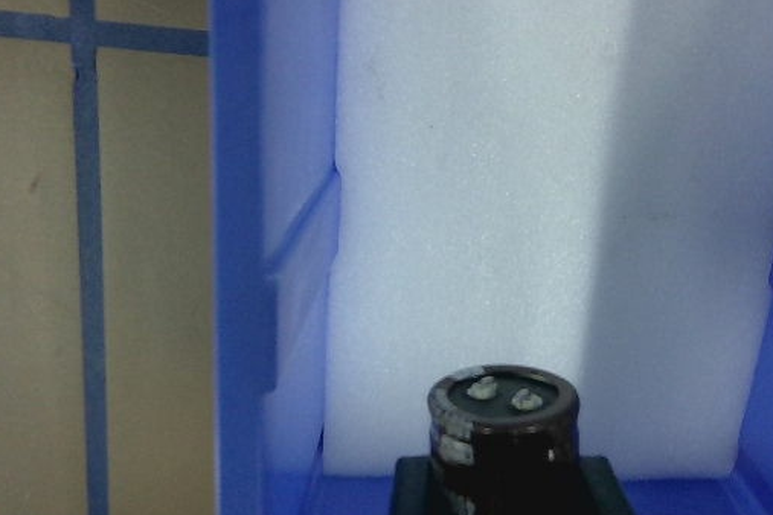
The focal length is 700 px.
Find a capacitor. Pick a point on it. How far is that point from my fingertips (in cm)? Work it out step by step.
Where the fingertips would meet: pixel (502, 499), depth ≈ 16.0 cm
Capacitor: pixel (503, 421), depth ≈ 13.4 cm
Ahead = object depth − fingertip depth = 13.4 − 16.0 = -2.6 cm
Right of the fingertips ≈ -0.1 cm
Down from the fingertips ≈ -2.5 cm
Distance = √(ahead² + right² + down²) = √((-2.6)² + (-0.1)² + (-2.5)²) = 3.6 cm
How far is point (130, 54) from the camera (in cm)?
28.3
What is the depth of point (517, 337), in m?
0.315
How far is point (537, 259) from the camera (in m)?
0.306
